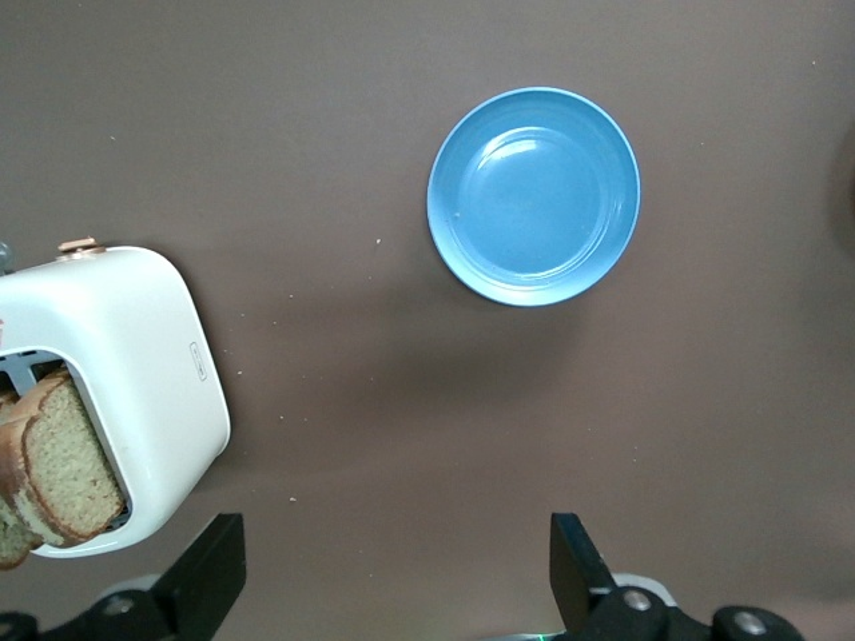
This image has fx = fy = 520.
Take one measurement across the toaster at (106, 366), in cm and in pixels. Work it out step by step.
Real size ≈ 26.2 cm
Edge pixels: (81, 240), (142, 539)
Size in pixels = √((142 - 81)² + (539 - 240)²) = 305 px
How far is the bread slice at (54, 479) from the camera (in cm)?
34.2
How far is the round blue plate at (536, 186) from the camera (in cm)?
47.2
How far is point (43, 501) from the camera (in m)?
0.32
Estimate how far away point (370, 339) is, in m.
0.53
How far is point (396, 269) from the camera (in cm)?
51.4
